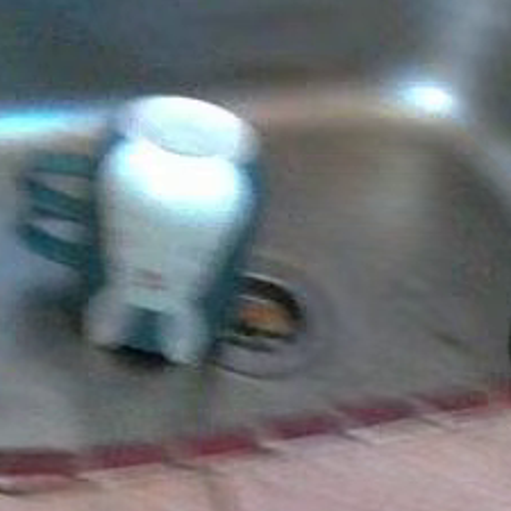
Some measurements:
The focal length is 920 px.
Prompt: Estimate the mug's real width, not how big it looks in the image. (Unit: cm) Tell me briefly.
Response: 10.3 centimeters wide.

